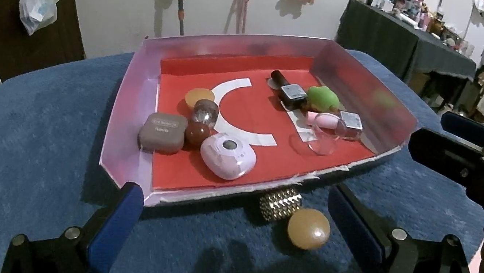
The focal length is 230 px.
Q1. Which would be the incorrect pick if the instruction was 'take the one on the left in this view', the green toy or the brown ball at (198, 134)?
A1. the green toy

Q2. On a slide of this picture viewed from its reverse side, which way from the green toy is the glassy ball at (205, 113), left or right?
A2. right

Q3. Which side of the frame, right or left, would you cut away to lose the glassy ball at (205, 113) while keeping the pink bottle at (334, 122)?
A3. left

Q4. Sliding the pink bottle at (334, 122) toward the brown ball at (198, 134)? Push it left or right, as the camera sees it?
A4. left

